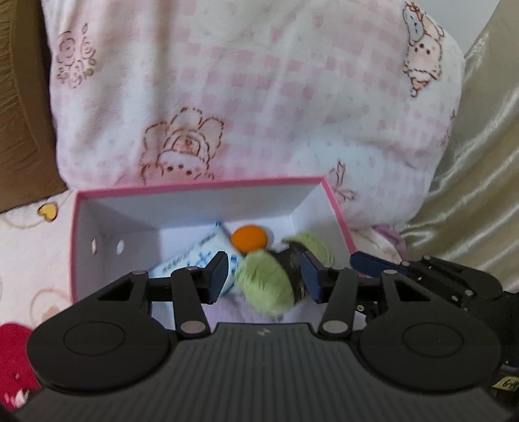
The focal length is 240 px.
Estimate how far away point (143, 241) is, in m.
0.29
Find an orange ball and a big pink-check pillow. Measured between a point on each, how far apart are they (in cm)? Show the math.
Orange ball: at (249, 239), depth ≈ 30.1 cm
Big pink-check pillow: at (259, 91), depth ≈ 24.6 cm
Gap across the image ≈ 16.9 cm
Depth gap = 30.1 − 24.6 = 5.5 cm
Straight-line distance = √(gap across the image² + depth gap²) = √(16.9² + 5.5²) = 17.8 cm
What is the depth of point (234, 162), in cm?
29.6
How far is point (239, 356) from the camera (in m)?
0.05
